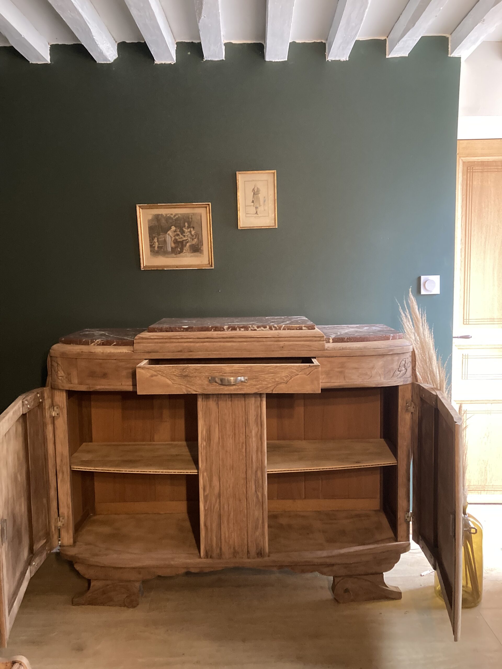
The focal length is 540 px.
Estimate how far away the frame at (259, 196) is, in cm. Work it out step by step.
Edges: (256, 170), (256, 228)
Actual size ~ 24.9 cm
Size in the image = 228 - 170 = 58 px
Depth = focal length * actual size / size in the image = 540 * 24.9 / 58 = 231.8 cm
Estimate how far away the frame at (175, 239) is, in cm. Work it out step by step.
Edges: (138, 235), (211, 235)
Actual size ~ 32.1 cm
Size in the image = 211 - 138 = 73 px
Depth = focal length * actual size / size in the image = 540 * 32.1 / 73 = 237.5 cm
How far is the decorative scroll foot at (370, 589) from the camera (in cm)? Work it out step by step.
Edges: (331, 591), (397, 587)
Actual size ~ 26.1 cm
Size in the image = sqrt((397 - 331)**2 + (591 - 587)**2) = 66 px
Depth = focal length * actual size / size in the image = 540 * 26.1 / 66 = 213.5 cm
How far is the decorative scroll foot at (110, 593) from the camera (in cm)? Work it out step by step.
Edges: (73, 598), (139, 601)
Actual size ~ 26.1 cm
Size in the image = sqrt((139 - 73)**2 + (601 - 598)**2) = 66 px
Depth = focal length * actual size / size in the image = 540 * 26.1 / 66 = 213.5 cm
